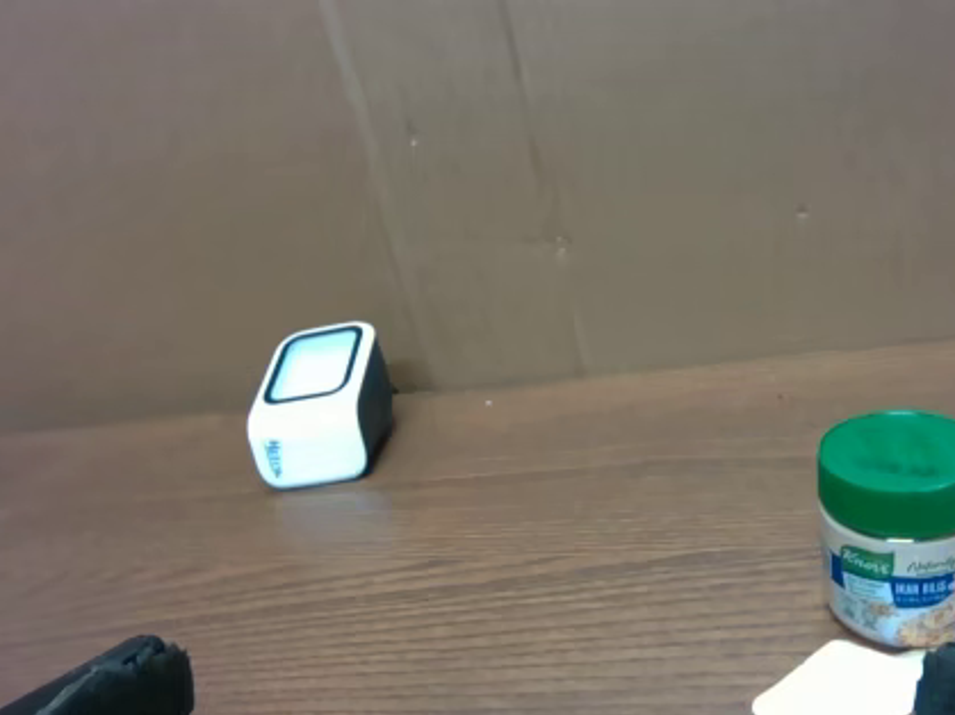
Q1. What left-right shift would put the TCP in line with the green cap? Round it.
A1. right 0.13 meters

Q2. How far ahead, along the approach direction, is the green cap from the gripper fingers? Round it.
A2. about 0.19 meters

